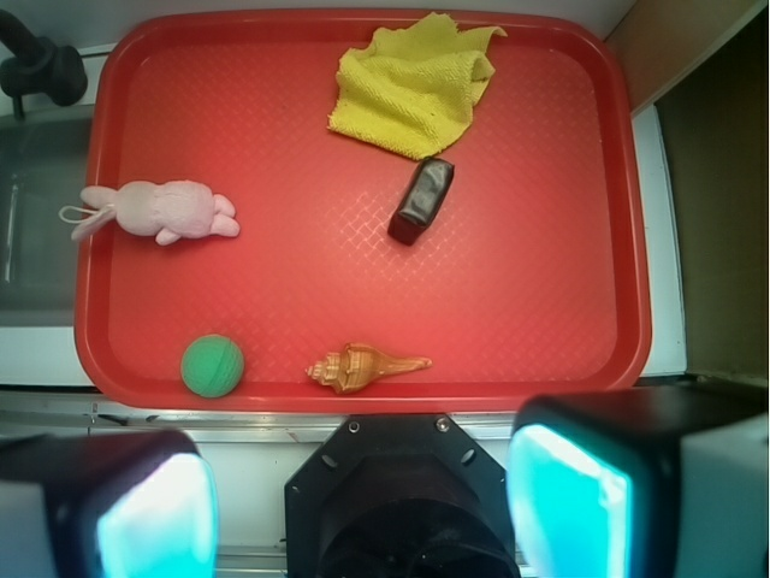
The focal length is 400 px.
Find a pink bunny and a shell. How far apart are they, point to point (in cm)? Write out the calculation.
Pink bunny: pixel (163, 208), depth: about 25.0 cm
Shell: pixel (361, 366), depth: about 25.5 cm
Gap across the image: about 16.3 cm
Depth gap = 25.5 - 25.0 = 0.5 cm
Straight-line distance = sqrt(gap across the image^2 + depth gap^2) = sqrt(16.3^2 + 0.5^2) = 16.3 cm
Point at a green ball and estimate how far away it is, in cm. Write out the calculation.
Location: (213, 364)
Edges: (181, 366), (244, 366)
Size in the image = 244 - 181 = 63 px
Actual size: about 4.0 cm
Depth = focal length * actual size / size in the image = 400 * 4.0 / 63 = 25.4 cm
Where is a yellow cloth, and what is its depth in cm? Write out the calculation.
Location: (413, 82)
Edges: (344, 53), (478, 101)
Size in the image = sqrt((478 - 344)^2 + (101 - 53)^2) = 142 px
Actual size: about 10.5 cm
Depth = focal length * actual size / size in the image = 400 * 10.5 / 142 = 29.6 cm
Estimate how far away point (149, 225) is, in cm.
25.3
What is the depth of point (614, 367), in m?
0.28
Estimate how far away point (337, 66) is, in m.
0.30
